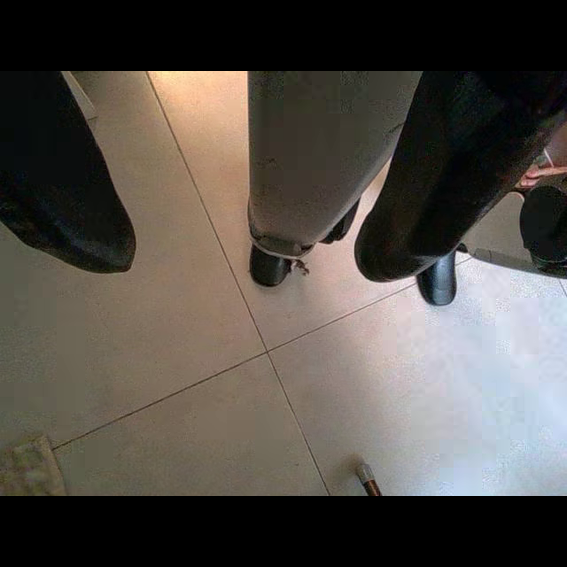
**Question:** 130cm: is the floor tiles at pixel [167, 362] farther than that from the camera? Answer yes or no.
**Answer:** no

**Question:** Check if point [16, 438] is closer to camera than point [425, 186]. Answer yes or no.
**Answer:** no

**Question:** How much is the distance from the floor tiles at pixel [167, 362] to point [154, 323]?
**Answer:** That's roughly 6.9cm.

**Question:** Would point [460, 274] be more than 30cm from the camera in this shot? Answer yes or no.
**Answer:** yes

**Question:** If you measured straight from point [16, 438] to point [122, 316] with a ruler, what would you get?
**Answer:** About 24.4cm.

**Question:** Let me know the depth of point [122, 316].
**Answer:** Looks like 59.1cm.

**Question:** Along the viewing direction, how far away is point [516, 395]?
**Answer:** The depth is 63.5cm.

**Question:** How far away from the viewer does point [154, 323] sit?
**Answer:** It's 59.4cm away.

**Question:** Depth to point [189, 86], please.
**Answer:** Estimated at 65.6cm.

